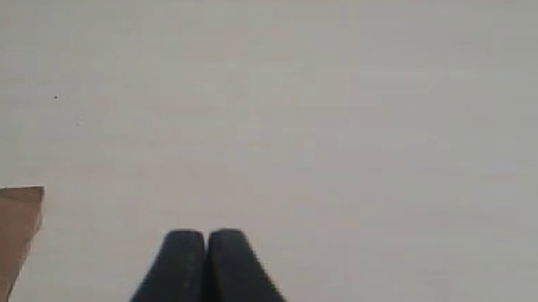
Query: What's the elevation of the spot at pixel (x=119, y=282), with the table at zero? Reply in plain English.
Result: Measured up from the table, the spot at pixel (x=119, y=282) is at 0.000 meters.
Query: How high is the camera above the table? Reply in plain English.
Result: The lens's height over the table is 0.282 meters.
